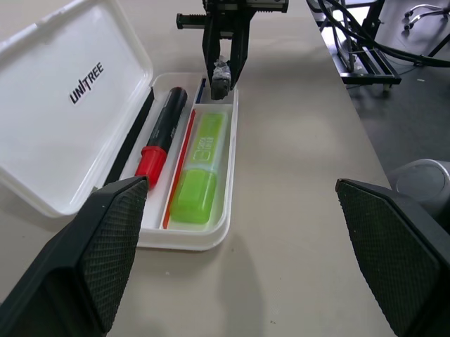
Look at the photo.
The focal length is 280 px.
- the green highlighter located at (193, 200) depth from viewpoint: 16.9 centimetres
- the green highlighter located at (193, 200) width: 2.3 centimetres
